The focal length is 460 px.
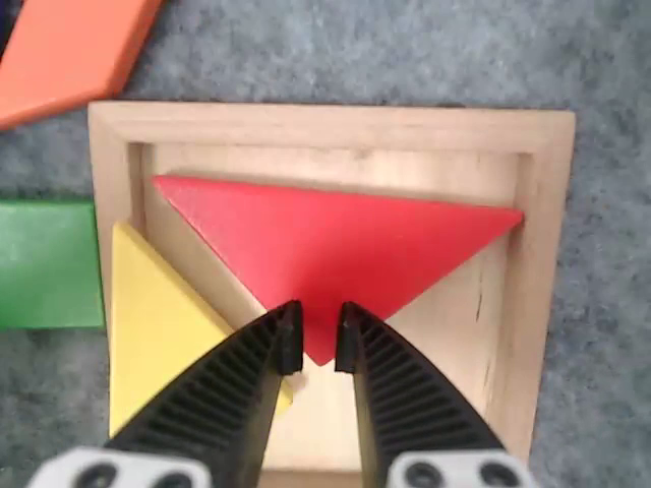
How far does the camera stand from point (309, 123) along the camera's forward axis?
113 mm

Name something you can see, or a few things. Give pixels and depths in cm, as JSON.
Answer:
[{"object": "wooden tray", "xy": [549, 202], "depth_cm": 11.7}]

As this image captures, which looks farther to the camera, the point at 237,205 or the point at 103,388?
the point at 103,388

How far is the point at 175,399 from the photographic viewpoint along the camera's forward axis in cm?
8.6

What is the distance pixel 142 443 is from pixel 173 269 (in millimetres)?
53

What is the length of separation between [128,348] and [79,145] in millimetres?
56

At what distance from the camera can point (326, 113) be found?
0.11m

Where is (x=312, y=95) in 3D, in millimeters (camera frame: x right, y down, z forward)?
(-6, -39, 121)

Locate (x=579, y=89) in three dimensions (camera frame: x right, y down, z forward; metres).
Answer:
(0.063, -0.040, 0.119)

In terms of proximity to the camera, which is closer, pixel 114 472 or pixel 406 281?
pixel 114 472

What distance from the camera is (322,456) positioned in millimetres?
144

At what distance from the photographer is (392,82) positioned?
12.0cm

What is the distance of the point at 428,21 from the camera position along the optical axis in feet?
0.38

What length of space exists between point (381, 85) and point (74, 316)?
104 mm

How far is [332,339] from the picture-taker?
126 millimetres

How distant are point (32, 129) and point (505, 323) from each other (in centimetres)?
14.1

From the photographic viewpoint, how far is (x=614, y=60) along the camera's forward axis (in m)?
0.12

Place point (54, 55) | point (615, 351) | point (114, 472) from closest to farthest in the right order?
point (114, 472) < point (54, 55) < point (615, 351)
